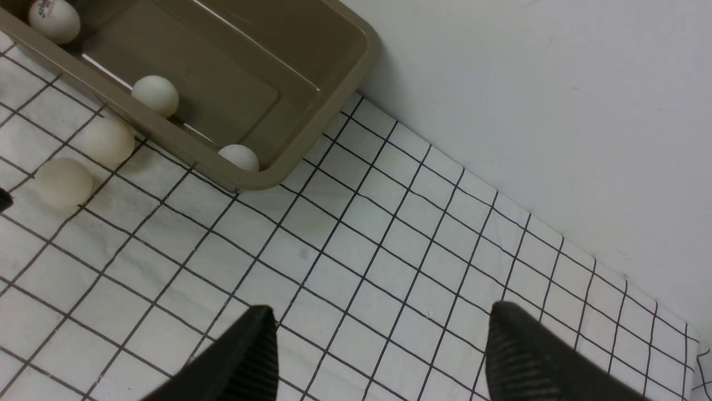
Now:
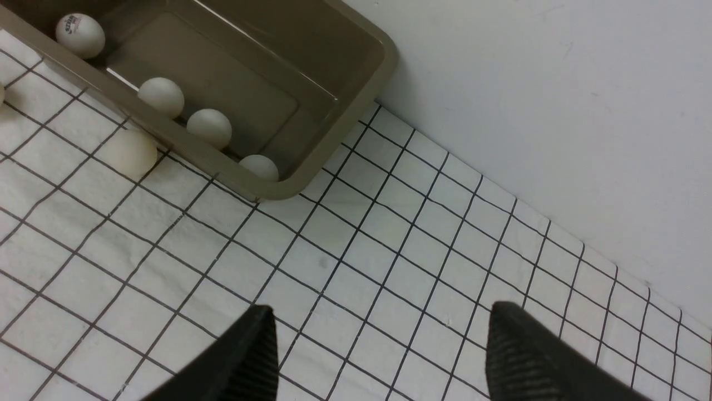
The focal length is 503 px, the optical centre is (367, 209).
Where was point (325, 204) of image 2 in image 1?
[306, 195]
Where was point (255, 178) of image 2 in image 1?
[235, 168]
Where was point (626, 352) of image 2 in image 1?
[602, 343]
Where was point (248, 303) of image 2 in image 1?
[227, 294]
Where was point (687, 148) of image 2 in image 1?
[664, 142]
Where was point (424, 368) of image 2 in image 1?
[404, 359]
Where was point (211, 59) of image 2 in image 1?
[191, 46]
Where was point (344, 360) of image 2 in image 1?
[324, 351]
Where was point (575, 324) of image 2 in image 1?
[554, 316]
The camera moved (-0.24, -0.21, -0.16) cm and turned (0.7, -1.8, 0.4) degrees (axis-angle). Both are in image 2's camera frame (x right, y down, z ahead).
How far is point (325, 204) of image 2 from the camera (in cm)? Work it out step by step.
Match in image 1: (306, 195)
Lens distortion: small
Corrected for the turn = (306, 195) rotated by (-0.7, 1.8, -0.4) degrees = (322, 202)
Disparity in x = 322 - 325 = -3 px, too small to triangulate
Depth by eye ≈ 51.7 cm
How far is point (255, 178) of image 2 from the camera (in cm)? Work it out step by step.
Match in image 1: (235, 168)
Lens distortion: small
Corrected for the turn = (235, 168) rotated by (-0.7, 1.8, -0.4) degrees = (252, 175)
Disparity in x = 252 - 255 = -3 px, too small to triangulate
Depth by eye ≈ 40.2 cm
